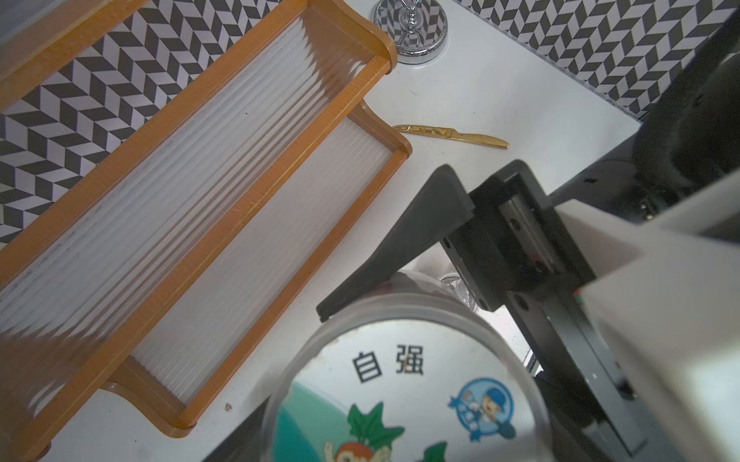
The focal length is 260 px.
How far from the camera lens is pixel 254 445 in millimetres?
67

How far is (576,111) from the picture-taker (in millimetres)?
499

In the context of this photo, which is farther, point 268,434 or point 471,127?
point 471,127

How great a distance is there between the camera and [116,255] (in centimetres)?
24.2

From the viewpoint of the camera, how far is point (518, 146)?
1.560 ft

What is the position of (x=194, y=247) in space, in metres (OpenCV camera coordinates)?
(-0.186, 0.000, 0.242)

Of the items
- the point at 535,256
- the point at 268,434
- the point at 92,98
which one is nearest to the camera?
the point at 268,434

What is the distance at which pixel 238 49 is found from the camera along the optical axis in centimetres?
28.7

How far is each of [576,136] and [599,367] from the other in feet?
1.74

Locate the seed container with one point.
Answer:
(404, 380)

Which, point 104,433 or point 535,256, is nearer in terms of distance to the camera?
point 535,256

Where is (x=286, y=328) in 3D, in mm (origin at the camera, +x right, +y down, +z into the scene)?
(-157, 112, 383)

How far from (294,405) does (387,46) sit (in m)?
0.34

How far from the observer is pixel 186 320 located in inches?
14.64

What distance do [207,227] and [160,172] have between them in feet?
0.24

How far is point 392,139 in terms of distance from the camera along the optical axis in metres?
0.43

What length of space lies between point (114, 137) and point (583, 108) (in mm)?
818

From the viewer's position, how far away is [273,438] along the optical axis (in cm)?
6.3
